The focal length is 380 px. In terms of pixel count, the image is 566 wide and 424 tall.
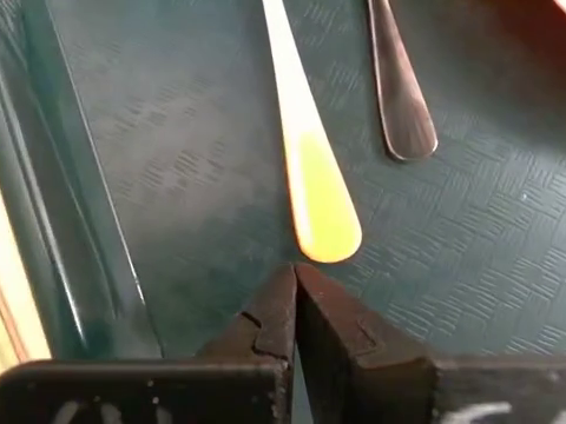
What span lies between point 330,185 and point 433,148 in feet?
0.123

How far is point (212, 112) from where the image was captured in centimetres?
12.7

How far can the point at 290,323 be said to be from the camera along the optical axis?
7.0 centimetres

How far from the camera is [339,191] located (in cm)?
12.5

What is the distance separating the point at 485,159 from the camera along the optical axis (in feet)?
0.432

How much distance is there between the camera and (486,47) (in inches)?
5.28

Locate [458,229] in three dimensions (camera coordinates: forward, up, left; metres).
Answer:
(0.129, -0.006, -0.058)

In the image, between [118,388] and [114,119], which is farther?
[114,119]

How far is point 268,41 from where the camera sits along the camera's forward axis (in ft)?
0.425

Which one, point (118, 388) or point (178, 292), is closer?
point (118, 388)

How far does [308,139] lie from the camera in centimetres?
12.7

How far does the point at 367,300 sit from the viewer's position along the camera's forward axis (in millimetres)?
126

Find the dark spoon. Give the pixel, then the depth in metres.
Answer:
[396, 95], 0.131 metres

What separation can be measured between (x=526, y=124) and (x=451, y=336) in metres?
0.076

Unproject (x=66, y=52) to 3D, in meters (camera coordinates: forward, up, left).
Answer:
(0.124, 0.054, 0.073)

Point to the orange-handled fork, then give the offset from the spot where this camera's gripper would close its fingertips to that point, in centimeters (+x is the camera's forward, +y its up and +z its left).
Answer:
[315,193], offset (1.3, 2.4, -0.6)

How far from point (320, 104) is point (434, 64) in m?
0.042

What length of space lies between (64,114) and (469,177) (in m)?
0.135
